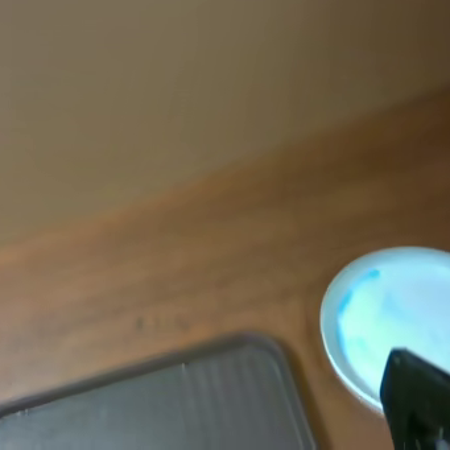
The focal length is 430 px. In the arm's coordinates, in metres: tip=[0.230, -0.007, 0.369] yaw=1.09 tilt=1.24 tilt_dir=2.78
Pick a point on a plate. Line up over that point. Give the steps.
Plate: pixel (424, 321)
Going straight down, the gripper lands: below the image
Error right in the image ≈ 0.146 m
Error up in the image ≈ 0.199 m
Image right, in the arm's axes = (cos(yaw), sin(yaw)) = (cos(1.09), sin(1.09)) = (0.462, 0.887)
Image up, in the arm's axes = (-sin(yaw), cos(yaw)) = (-0.887, 0.462)
Move = error right × image right + error up × image up = 0.146 × (0.462, 0.887) + 0.199 × (-0.887, 0.462) = (-0.109, 0.221) m
Target = tip + move = (0.230, -0.007) + (-0.109, 0.221) = (0.121, 0.214) m
Distance to move = √((-0.109)² + 0.221²) = 0.246 m
Lined up already (within 0.02 m)? 0.246 ≥ 0.02, so no
